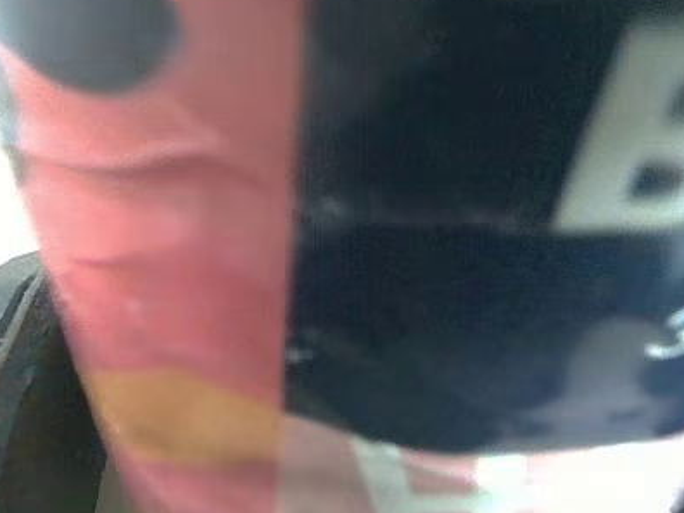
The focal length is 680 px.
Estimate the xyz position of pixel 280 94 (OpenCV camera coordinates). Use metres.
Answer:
(-0.005, -0.012, 0.050)

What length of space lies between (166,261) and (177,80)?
15 mm

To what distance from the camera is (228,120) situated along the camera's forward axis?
51 millimetres

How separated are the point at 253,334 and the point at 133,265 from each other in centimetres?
1.2

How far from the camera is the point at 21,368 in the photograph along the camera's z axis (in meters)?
0.06

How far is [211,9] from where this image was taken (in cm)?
4.7

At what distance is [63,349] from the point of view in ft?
0.22

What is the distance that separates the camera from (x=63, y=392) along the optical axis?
2.66 inches

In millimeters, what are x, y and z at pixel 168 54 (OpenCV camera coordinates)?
(-13, -15, 48)

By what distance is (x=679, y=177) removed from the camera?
0.06 m

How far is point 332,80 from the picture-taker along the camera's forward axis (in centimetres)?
4.8

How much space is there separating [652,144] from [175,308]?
40mm

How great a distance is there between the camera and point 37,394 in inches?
2.48

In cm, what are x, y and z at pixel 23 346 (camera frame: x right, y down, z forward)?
(-3.1, 0.9, 6.4)

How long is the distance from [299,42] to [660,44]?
26 millimetres

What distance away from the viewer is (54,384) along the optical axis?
2.60 inches
